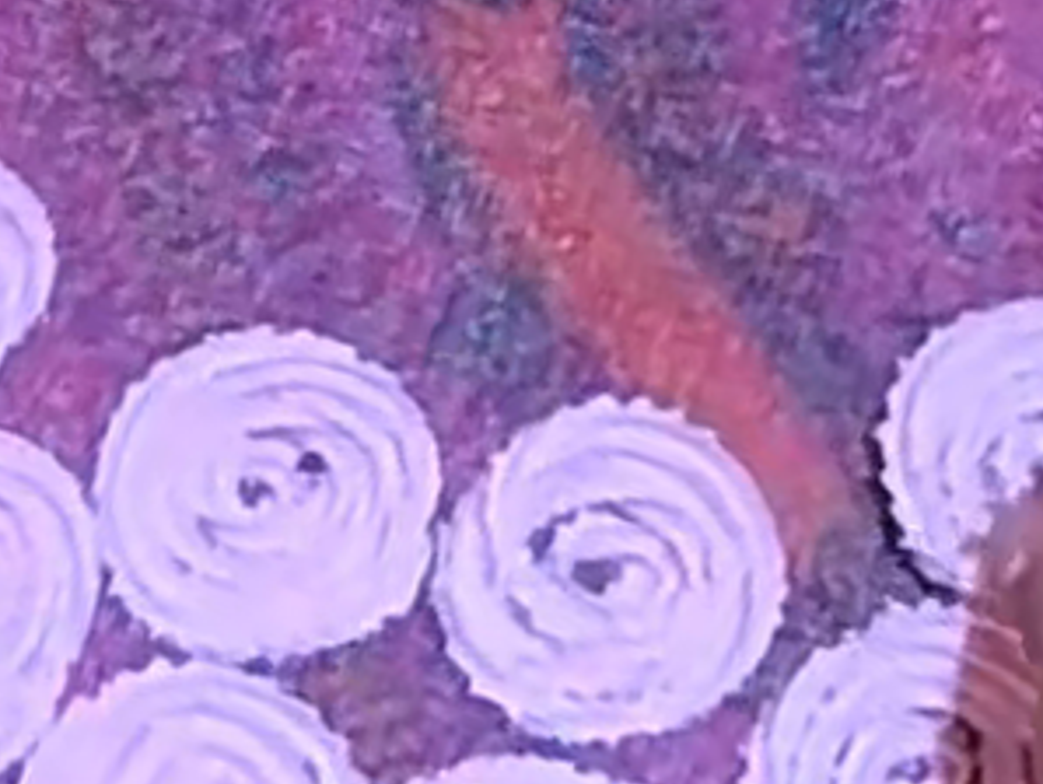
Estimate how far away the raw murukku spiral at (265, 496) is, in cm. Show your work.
Endpoints: (91, 494), (439, 494)
Actual size ≈ 8.1 cm
Size in pixels = 439 - 91 = 348 px
Focal length ≈ 2200 px
Distance from the camera = focal length × actual size / size in pixels = 2200 × 8.1 / 348 = 51.2 cm
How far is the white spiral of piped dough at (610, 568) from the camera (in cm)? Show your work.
Endpoints: (430, 583), (788, 581)
Actual size ≈ 8.2 cm
Size in pixels = √((788 - 430)² + (583 - 581)²) = 358 px
Distance from the camera = focal length × actual size / size in pixels = 2200 × 8.2 / 358 = 50.4 cm
